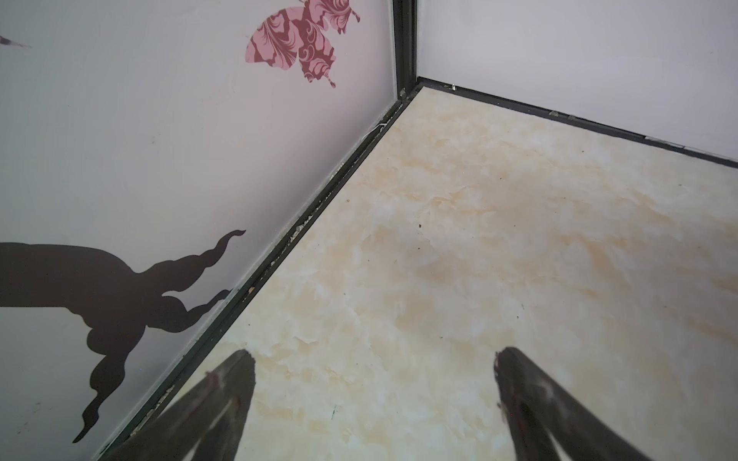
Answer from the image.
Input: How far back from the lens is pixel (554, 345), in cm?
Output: 24.5 cm.
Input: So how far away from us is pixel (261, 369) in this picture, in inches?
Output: 10.5 in.
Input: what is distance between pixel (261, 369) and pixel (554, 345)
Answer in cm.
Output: 29.2 cm.
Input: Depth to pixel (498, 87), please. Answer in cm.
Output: 44.2 cm.
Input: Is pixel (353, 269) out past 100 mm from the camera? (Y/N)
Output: Y.
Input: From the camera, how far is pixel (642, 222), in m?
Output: 0.294 m.
